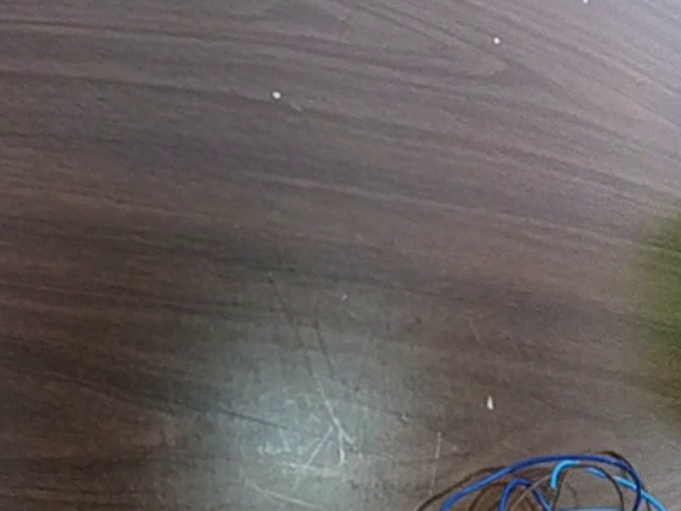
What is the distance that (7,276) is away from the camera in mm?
174

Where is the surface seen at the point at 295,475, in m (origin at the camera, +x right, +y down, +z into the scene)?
(-0.014, 0.073, 0.184)

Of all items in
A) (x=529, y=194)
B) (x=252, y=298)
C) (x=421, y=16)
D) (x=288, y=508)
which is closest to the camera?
(x=288, y=508)

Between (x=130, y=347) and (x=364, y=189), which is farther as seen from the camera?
(x=364, y=189)

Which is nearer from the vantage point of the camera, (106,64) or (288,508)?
(288,508)

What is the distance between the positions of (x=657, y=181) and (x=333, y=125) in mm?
207

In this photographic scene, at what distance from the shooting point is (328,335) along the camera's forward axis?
0.21 meters

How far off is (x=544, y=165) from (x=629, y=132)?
0.09 metres

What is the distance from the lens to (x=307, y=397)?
19.6cm

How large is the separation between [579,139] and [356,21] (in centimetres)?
13.6

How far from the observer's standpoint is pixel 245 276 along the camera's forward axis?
205 mm

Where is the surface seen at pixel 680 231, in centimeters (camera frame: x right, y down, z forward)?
(20.1, -1.5, 30.6)

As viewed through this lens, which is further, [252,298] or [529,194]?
[529,194]

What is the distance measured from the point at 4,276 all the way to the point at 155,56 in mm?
112

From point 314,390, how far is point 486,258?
0.317ft

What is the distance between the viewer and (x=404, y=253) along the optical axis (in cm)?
23.1

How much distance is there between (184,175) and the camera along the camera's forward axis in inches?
8.31

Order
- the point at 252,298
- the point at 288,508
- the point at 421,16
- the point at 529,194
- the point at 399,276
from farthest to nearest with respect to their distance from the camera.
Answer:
the point at 421,16 → the point at 529,194 → the point at 399,276 → the point at 252,298 → the point at 288,508

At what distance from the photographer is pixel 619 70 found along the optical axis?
0.35 m

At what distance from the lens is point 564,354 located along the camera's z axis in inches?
9.52

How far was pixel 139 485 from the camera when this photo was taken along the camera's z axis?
0.17 meters

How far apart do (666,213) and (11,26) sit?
35.3cm

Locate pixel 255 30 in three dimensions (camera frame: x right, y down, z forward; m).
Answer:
(-0.037, -0.103, 0.250)
